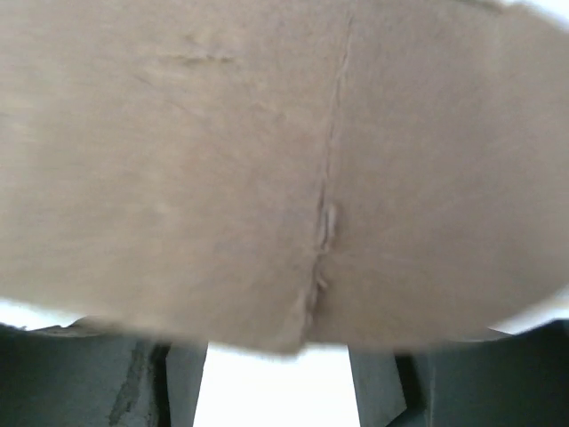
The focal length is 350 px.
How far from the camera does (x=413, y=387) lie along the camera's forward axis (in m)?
0.069

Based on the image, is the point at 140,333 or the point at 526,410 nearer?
the point at 526,410

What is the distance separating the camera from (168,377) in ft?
0.282

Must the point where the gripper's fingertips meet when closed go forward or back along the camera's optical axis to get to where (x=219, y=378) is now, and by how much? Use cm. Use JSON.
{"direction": "forward", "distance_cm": 17.0}

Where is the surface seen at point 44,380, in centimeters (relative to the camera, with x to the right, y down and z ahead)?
(-3.2, 2.2, 4.6)

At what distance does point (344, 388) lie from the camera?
300 mm

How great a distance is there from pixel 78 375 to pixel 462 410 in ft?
0.203

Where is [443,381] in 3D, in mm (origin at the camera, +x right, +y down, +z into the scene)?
(27, 28, 58)

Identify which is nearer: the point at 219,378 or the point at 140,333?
the point at 140,333

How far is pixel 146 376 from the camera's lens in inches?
2.82

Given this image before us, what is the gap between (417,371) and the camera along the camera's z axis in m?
0.068

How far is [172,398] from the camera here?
0.291 ft

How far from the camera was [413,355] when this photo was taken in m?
0.071

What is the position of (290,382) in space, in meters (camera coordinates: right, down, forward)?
(0.005, 0.147, 0.308)

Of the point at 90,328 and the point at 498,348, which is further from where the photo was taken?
the point at 90,328

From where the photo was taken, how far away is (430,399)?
0.211 ft

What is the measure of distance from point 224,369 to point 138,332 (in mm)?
277

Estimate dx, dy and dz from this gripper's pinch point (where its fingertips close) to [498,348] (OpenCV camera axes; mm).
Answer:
(31, -3, -105)

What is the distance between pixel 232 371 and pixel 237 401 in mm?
31

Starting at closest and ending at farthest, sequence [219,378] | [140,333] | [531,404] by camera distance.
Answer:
[531,404] < [140,333] < [219,378]

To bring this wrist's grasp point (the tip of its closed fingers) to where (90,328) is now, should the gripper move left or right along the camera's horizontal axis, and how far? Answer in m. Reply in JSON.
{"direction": "left", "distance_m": 0.035}

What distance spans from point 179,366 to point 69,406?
0.147 ft

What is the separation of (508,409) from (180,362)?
3.08 inches

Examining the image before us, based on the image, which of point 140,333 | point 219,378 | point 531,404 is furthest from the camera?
point 219,378

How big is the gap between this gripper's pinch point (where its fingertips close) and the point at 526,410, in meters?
0.111

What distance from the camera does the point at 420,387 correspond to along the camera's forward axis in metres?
0.066
